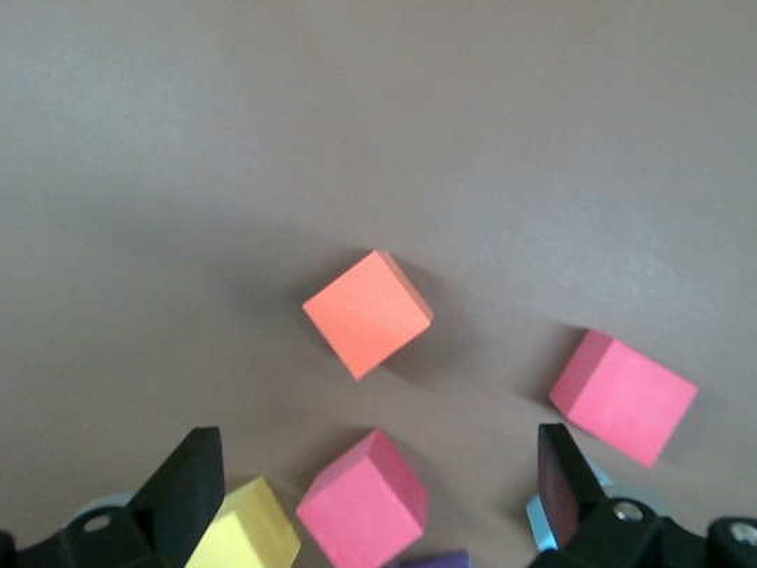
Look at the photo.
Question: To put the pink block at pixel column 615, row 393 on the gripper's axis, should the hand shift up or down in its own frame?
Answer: down

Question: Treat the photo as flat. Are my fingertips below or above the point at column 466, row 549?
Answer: above

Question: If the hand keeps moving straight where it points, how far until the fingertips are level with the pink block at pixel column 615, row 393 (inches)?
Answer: 6.4

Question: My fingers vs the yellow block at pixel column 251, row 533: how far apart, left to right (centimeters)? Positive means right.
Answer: -9.6

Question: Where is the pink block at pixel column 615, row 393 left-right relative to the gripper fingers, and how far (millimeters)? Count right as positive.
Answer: 136

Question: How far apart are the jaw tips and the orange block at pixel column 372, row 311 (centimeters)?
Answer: 17.4

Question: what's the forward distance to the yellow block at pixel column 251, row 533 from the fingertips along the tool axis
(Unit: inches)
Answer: 6.6

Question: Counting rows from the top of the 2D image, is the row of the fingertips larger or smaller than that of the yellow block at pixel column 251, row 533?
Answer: smaller

